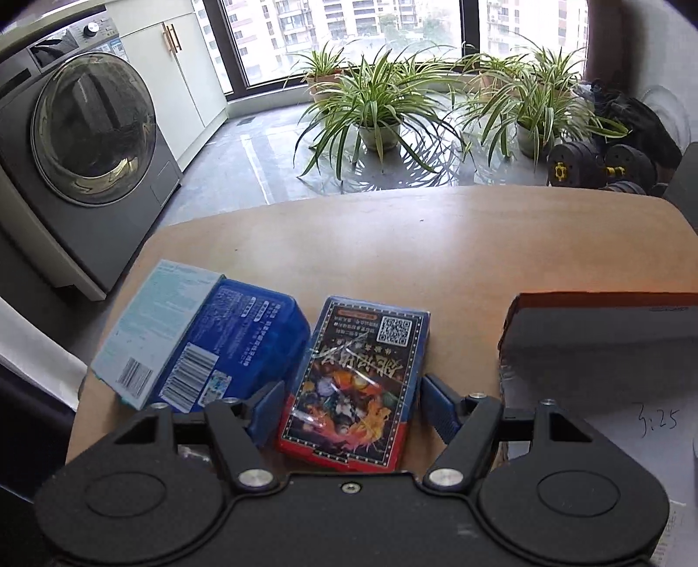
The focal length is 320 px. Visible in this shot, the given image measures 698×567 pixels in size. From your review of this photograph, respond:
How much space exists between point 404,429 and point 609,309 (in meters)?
0.115

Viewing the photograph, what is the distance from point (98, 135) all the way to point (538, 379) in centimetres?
107.9

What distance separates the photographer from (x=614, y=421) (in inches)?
4.88

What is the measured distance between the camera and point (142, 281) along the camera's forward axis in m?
0.249

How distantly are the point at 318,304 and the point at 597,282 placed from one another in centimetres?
19.0

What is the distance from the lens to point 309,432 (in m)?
0.138

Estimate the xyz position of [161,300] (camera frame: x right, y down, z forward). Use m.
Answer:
(-0.123, -0.004, 0.185)

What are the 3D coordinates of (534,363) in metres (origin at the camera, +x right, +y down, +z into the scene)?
(0.098, 0.031, 0.153)

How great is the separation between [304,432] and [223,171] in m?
1.229

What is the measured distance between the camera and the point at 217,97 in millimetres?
1297

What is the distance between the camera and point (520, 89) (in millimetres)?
712

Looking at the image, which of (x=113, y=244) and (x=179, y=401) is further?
(x=113, y=244)

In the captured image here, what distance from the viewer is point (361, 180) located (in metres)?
0.917

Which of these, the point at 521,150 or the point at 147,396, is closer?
the point at 147,396

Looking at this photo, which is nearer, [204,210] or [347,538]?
[347,538]

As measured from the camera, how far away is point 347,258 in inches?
8.68

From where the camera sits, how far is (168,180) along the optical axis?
0.995 m
